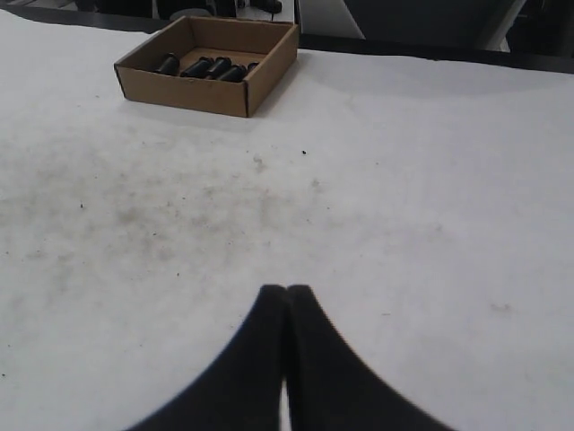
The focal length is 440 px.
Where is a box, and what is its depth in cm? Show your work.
Location: (184, 92)
Endpoints: (129, 52), (285, 72)
Span in the image = sqrt((285 - 129)**2 + (72 - 52)**2) = 157 px
True span ~ 17.3 cm
Depth = focal length * true span / span in the image = 440 * 17.3 / 157 = 48.5 cm
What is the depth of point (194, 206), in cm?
35.0
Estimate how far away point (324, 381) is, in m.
0.074
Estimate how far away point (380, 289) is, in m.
0.280
